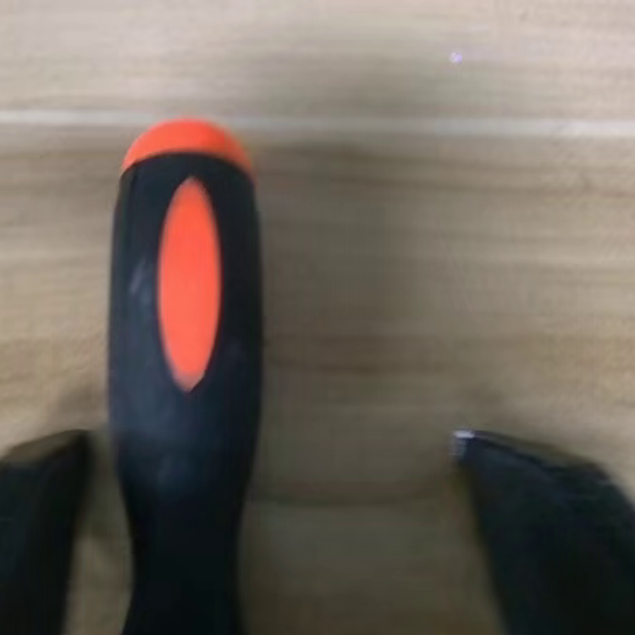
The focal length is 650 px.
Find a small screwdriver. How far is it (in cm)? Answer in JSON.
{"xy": [183, 413], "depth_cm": 9.1}
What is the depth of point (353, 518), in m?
0.11
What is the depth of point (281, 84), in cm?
13.4
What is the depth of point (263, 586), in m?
0.10
